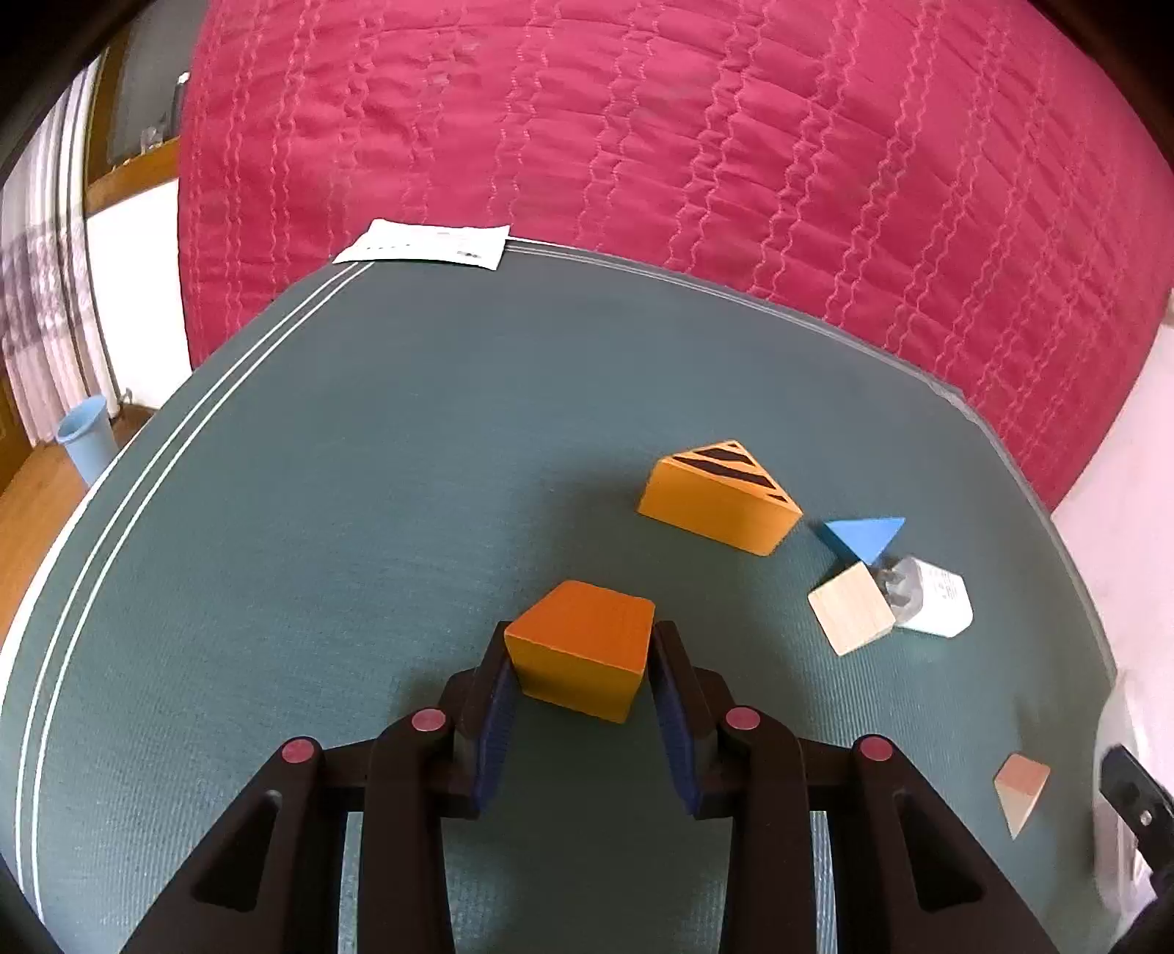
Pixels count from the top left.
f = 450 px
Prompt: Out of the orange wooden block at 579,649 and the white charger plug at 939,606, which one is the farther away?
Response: the white charger plug

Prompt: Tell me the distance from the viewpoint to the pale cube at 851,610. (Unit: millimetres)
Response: 160 millimetres

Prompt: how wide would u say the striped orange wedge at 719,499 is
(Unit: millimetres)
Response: 41 millimetres

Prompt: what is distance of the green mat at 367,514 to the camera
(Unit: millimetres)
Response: 153 millimetres

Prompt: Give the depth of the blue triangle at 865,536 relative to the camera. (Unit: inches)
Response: 6.5 inches

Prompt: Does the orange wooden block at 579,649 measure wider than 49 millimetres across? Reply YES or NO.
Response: NO

